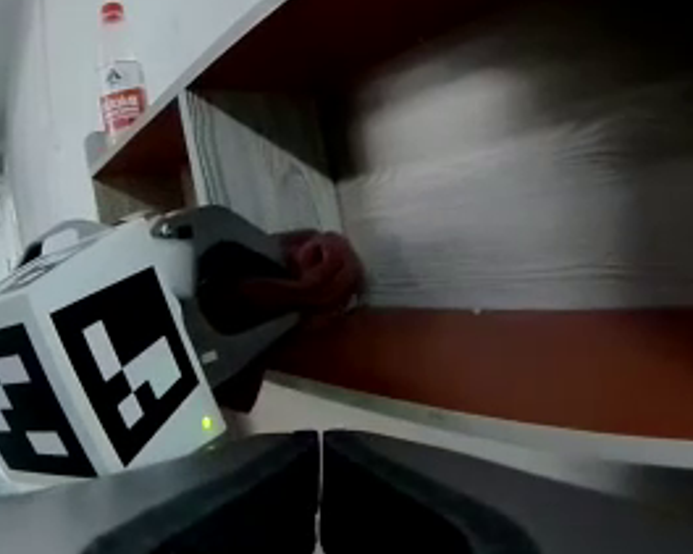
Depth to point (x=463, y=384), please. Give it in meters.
About 0.192 meters.
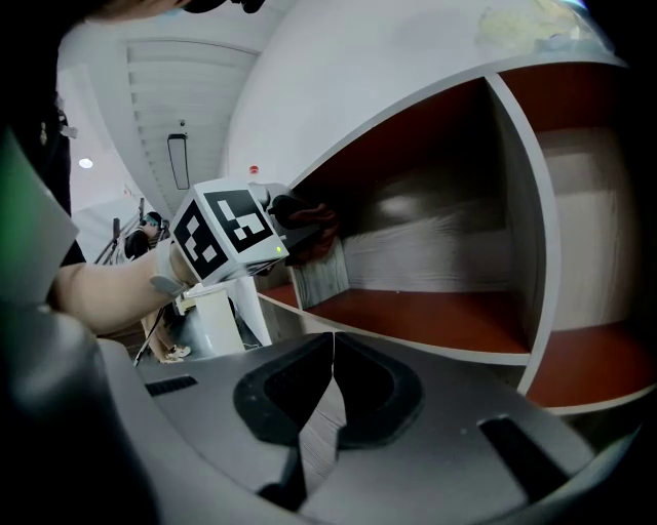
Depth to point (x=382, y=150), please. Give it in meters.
About 0.158 meters.
